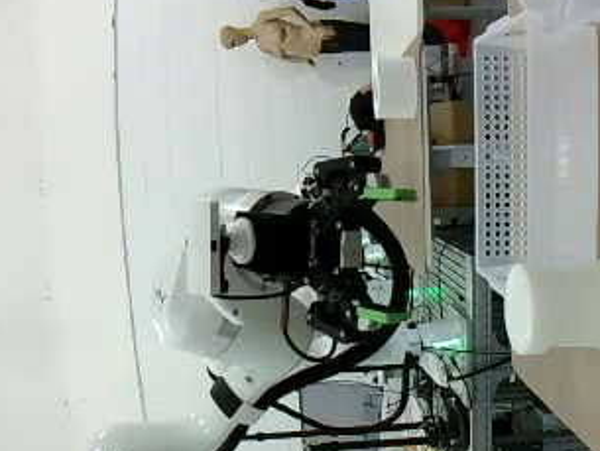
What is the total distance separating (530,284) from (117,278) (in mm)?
4192

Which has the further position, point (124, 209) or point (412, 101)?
point (124, 209)

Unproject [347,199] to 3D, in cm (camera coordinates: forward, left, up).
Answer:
(55.9, -3.7, 2.0)

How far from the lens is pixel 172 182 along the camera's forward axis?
14.203 feet

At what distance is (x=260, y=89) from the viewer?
4335mm

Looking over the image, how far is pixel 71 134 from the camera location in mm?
4228

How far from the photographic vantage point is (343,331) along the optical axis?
584mm

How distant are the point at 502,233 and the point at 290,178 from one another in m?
3.618

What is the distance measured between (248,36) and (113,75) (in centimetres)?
85.4

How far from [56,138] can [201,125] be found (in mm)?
905

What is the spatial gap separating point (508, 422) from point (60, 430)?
334.4 centimetres

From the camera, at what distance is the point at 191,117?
430.6 centimetres

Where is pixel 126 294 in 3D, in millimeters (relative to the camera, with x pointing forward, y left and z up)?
(4364, 1087, -408)

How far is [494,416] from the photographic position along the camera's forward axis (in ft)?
6.337

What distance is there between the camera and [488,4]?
3884mm

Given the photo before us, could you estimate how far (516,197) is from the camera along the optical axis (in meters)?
0.833

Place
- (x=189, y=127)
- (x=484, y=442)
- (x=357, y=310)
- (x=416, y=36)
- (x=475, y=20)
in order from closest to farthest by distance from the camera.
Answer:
1. (x=357, y=310)
2. (x=416, y=36)
3. (x=484, y=442)
4. (x=475, y=20)
5. (x=189, y=127)

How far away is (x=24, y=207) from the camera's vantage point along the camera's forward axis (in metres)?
4.243

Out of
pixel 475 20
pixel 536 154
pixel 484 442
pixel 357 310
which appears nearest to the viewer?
pixel 357 310

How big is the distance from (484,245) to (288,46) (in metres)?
3.565

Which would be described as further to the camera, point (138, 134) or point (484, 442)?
point (138, 134)

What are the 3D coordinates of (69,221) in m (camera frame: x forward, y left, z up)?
(4.281, 1.428, 0.052)
